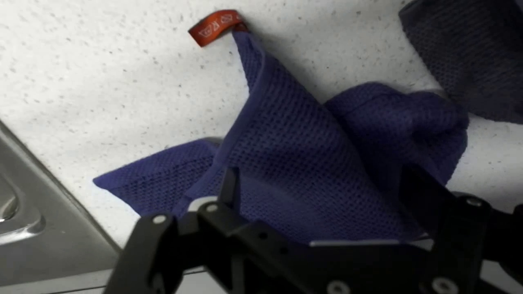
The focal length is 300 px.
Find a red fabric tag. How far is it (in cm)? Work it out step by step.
Location: (217, 27)
Edges: (191, 35), (242, 17)
Size in the image = √((242 − 191)² + (35 − 17)²) = 54 px
True size ≈ 3.3 cm
Depth = focal length × true size ÷ size in the image = 300 × 3.3 ÷ 54 = 18.3 cm
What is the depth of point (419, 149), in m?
0.186
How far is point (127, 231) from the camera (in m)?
0.301
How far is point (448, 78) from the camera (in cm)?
19.3
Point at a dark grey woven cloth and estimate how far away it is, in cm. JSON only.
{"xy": [470, 57], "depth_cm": 18.7}
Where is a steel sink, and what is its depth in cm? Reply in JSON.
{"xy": [65, 241], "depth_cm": 30.7}
